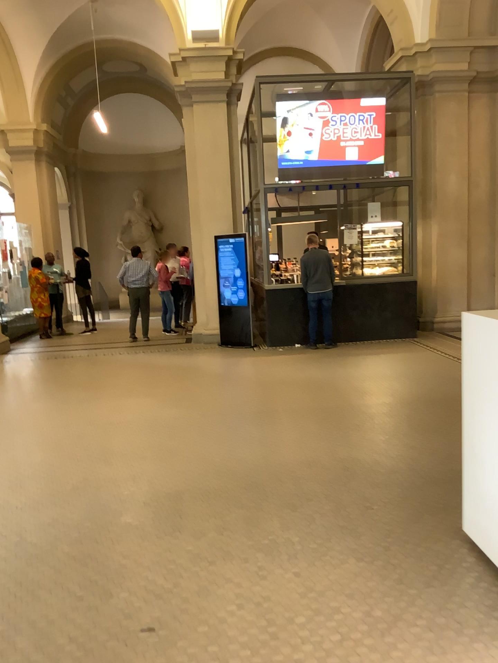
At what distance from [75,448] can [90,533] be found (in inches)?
57.5

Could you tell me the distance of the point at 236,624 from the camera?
2225 mm

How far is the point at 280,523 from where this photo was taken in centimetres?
303

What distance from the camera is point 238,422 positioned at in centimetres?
483

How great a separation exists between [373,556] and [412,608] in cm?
40

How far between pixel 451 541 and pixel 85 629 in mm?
1769

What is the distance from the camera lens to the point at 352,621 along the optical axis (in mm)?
2211

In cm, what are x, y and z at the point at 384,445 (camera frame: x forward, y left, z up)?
(411, -100, -86)

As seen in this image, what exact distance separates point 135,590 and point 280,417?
2.59m

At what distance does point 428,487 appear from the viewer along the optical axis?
3387 millimetres

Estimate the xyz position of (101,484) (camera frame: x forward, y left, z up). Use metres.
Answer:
(3.66, 0.99, -1.03)

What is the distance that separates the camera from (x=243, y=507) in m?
3.23

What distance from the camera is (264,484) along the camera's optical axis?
3.54 metres

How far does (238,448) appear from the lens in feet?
13.8

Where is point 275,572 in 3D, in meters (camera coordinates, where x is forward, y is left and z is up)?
(2.57, -0.12, -1.13)

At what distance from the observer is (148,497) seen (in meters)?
3.43
